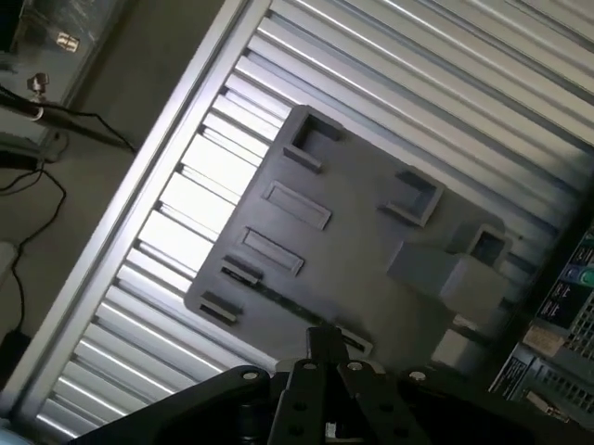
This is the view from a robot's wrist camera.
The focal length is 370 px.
Prompt: Tell me the distance between the camera and the spot at pixel [421, 28].
Response: approximately 32.7 centimetres

Prompt: Tell me the distance between the camera and the spot at pixel [555, 117].
Response: approximately 32.5 centimetres

Prompt: Tell me the distance between the camera and the spot at pixel [398, 74].
Response: approximately 32.7 centimetres

Prompt: Tell me the distance between the camera and the spot at pixel [72, 71].
Response: approximately 103.4 centimetres

Prompt: Tell me the distance between the camera and the spot at pixel [407, 418].
Response: approximately 7.8 centimetres

